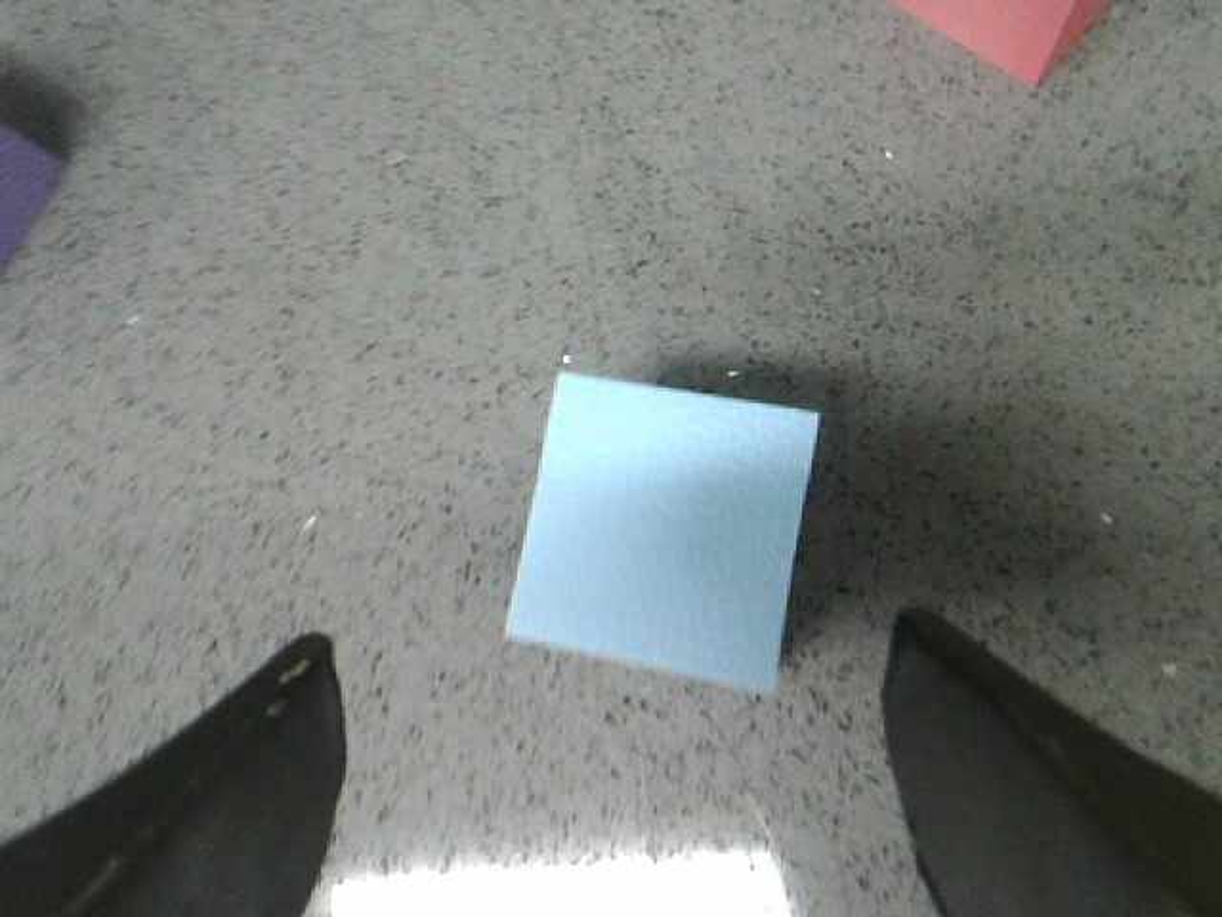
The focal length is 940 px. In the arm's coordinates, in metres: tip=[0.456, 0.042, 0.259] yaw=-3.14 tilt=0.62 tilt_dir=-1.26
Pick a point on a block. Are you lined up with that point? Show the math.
Block: at (655, 564)
Where the gripper would land, going straight down: (716, 677)
Offset right in the image ≈ -0.012 m
Offset up in the image ≈ 0.024 m
Image right, in the arm's axes = (cos(yaw), sin(yaw)) = (cos(-3.14), sin(-3.14)) = (-1.000, -0.002)
Image up, in the arm's axes = (-sin(yaw), cos(yaw)) = (0.002, -1.000)
Move = offset right * image right + offset up * image up = -0.012 * (-1.000, -0.002) + 0.024 * (0.002, -1.000) = (0.012, -0.024) m
Target = tip + move = (0.456, 0.042) + (0.012, -0.024) = (0.468, 0.018) m
Length of the move = sqrt(0.012^2 + (-0.024)^2) = 0.027 m
Lined up (within 0.02 m)? 0.027 >= 0.02, so no
